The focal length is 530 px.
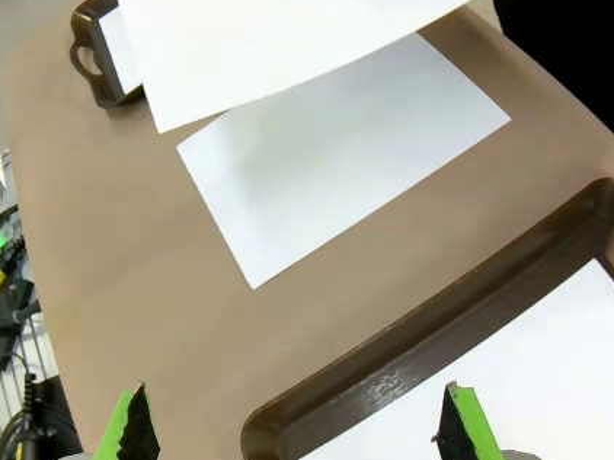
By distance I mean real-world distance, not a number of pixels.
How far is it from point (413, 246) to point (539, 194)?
12.4 centimetres

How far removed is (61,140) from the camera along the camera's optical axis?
0.66m

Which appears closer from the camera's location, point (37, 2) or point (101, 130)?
point (101, 130)

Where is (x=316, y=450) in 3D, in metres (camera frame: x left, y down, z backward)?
(-0.008, 0.176, -0.396)

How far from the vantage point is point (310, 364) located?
1.427ft

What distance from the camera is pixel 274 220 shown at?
50.4 centimetres

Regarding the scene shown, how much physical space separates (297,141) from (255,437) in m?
0.29

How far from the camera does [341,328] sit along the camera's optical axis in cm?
44.1

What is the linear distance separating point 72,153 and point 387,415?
1.666 ft

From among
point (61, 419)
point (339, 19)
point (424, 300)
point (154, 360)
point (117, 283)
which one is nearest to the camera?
point (339, 19)

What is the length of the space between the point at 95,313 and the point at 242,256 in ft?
0.57

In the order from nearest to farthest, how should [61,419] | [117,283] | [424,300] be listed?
[424,300] → [117,283] → [61,419]

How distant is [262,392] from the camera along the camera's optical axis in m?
0.44

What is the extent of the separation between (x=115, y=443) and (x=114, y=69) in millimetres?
669

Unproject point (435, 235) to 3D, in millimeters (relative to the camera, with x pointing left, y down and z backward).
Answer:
(-113, 4, -452)

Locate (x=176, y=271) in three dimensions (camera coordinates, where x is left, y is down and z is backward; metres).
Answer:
(0.130, 0.041, -0.513)

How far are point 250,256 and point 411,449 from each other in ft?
0.75

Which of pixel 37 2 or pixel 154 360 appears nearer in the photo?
pixel 154 360

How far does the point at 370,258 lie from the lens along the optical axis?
0.46 meters

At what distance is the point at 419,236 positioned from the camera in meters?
0.46

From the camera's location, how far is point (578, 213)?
401 millimetres

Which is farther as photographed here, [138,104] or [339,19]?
[138,104]

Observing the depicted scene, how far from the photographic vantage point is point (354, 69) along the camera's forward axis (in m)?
0.56
